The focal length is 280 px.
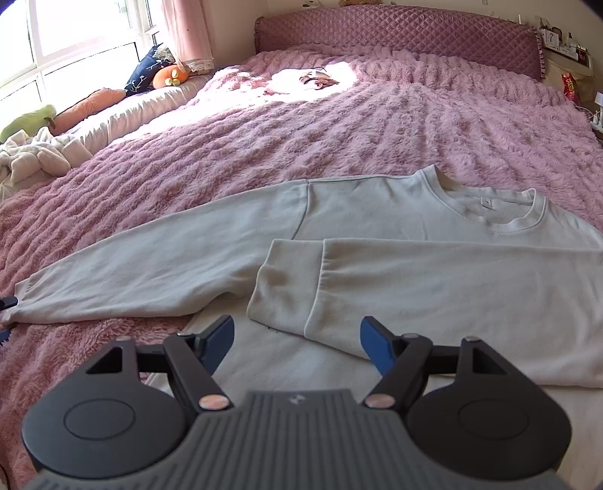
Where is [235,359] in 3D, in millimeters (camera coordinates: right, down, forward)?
(-47, 80, 200)

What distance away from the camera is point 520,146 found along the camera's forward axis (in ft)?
1.454

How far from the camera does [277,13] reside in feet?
5.344

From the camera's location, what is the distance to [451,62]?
3.785ft

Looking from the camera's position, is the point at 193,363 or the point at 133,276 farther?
the point at 133,276

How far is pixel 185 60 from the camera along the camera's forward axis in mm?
1184

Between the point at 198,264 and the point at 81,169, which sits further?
the point at 81,169

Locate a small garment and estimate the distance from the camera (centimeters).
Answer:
[305,81], 108.2 centimeters

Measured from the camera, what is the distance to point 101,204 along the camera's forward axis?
16.91 inches

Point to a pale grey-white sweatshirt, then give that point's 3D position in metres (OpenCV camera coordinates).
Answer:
[377,210], at (0.092, -0.050, 0.318)

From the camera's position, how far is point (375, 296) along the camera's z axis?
0.744ft

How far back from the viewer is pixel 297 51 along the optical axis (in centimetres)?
139.1

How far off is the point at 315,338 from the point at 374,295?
0.204ft

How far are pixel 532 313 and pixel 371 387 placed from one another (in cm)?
16.0

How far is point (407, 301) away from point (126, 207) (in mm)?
441

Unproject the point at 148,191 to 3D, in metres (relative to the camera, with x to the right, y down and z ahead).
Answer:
(-0.260, -0.109, 0.436)

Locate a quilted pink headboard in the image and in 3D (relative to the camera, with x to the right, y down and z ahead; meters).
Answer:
[396,34], at (0.622, -1.384, 1.296)

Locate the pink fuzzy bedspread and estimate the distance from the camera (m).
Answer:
(339, 124), 0.604 m

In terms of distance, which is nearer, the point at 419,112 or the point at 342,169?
the point at 342,169

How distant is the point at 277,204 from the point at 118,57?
2.152 m

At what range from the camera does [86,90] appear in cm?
124.9
